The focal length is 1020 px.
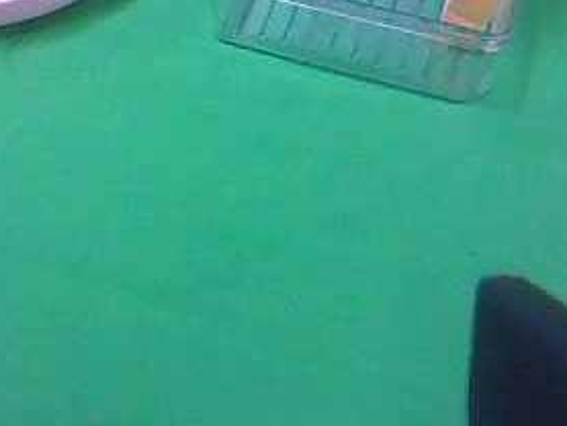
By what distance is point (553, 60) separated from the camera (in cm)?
48.3

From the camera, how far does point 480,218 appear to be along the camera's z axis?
42.9 cm

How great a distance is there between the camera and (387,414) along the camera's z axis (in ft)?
1.244

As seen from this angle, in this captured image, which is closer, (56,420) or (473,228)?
(56,420)

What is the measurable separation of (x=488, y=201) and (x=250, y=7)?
0.128m

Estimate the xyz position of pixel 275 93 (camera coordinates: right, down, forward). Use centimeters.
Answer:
(-0.3, -5.3, 45.5)

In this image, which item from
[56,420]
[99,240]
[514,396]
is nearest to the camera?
[514,396]

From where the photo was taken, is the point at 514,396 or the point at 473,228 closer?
the point at 514,396

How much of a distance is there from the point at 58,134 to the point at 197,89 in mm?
66

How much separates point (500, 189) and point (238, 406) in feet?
0.477

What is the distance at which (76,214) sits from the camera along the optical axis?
16.18 inches

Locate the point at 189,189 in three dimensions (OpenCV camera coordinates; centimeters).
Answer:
(-3.9, -0.9, 42.3)

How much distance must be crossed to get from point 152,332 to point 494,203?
15.0cm

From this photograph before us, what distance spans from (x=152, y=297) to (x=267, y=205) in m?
0.063

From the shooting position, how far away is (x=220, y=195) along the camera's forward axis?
423mm

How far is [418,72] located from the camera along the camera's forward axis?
1.478 feet

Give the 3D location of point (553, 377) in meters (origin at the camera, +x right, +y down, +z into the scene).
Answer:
(0.025, 0.015, 0.105)

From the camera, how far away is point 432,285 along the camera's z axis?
0.409 metres

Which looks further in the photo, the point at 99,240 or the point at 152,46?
the point at 152,46

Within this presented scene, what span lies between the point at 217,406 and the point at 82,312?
62 mm

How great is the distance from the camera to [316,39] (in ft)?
1.469

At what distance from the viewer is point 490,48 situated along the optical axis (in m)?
0.424

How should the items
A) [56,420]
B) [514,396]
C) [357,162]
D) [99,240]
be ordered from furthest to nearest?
[357,162], [99,240], [56,420], [514,396]
